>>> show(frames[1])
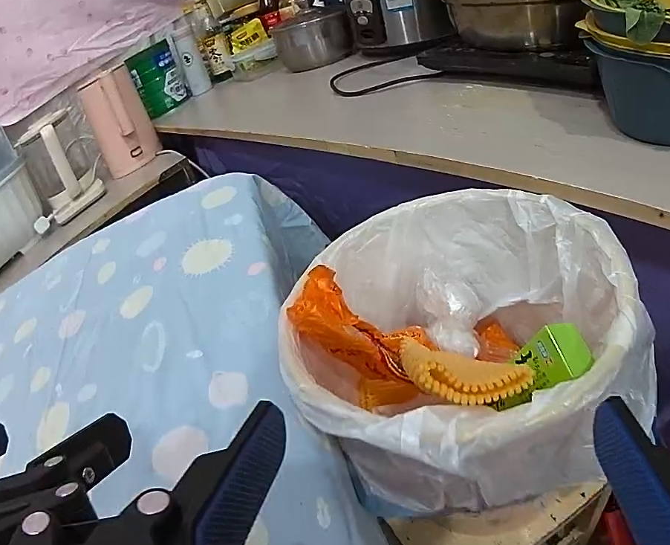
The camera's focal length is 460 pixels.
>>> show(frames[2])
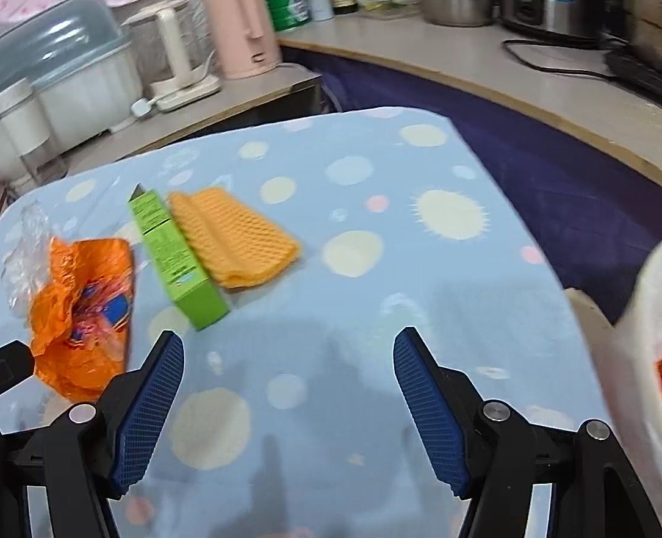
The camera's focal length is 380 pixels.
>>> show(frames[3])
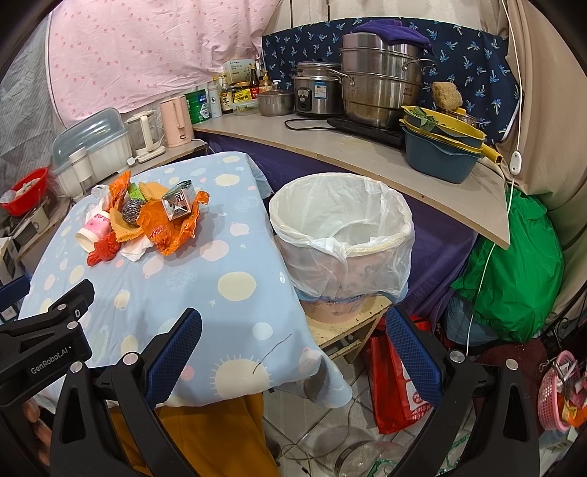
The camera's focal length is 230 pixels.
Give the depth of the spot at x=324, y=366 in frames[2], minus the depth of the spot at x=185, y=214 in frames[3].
-134 mm
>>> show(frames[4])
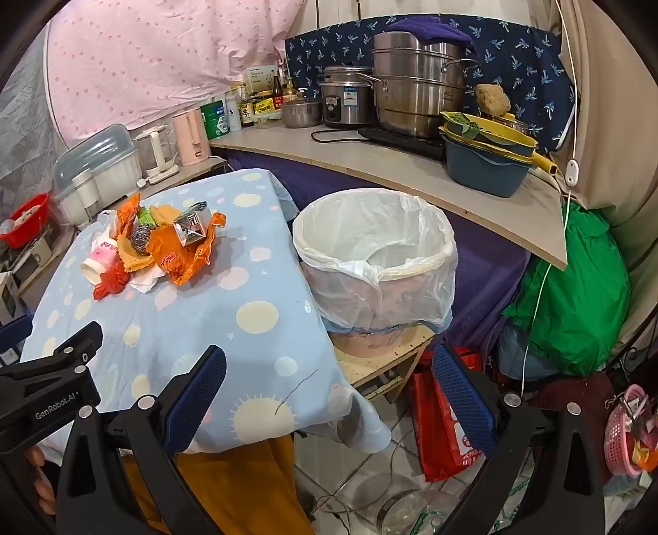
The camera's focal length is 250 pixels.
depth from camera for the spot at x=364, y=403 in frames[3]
733 mm
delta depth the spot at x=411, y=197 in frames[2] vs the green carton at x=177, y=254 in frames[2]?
71 mm
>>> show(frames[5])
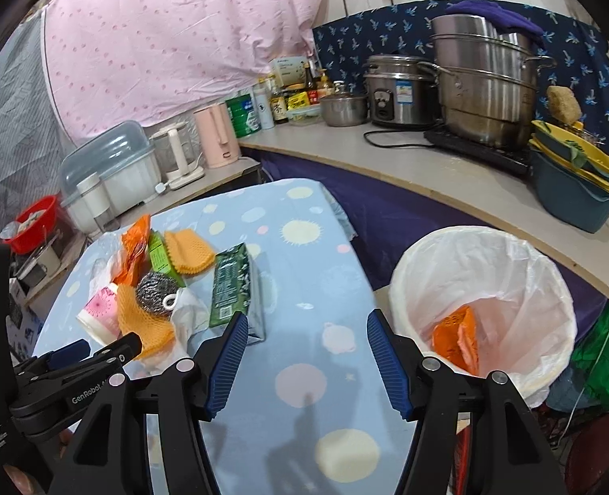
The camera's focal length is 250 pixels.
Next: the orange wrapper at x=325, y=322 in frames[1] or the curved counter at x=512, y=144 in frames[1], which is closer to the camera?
the orange wrapper
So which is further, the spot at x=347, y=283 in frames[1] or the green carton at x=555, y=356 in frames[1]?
the spot at x=347, y=283 in frames[1]
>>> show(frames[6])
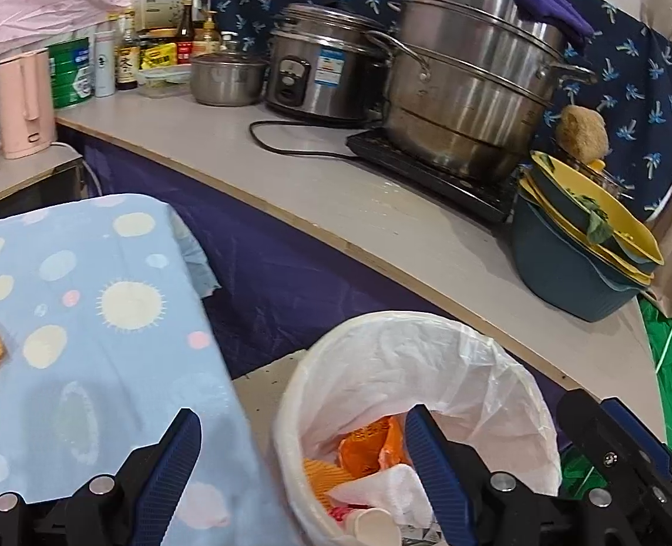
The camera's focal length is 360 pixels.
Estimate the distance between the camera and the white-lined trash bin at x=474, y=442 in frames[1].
212 mm
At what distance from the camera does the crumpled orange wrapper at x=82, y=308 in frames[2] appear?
250 mm
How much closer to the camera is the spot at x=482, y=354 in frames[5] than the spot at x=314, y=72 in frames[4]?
706 mm
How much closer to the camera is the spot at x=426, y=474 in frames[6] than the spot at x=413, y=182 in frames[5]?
314 mm
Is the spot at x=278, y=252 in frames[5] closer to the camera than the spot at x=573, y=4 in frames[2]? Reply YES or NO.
YES
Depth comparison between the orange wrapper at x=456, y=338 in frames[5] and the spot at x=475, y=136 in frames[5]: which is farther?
the spot at x=475, y=136 in frames[5]
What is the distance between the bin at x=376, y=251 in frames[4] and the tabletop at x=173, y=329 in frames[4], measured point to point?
414 mm
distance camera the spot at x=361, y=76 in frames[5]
982 mm
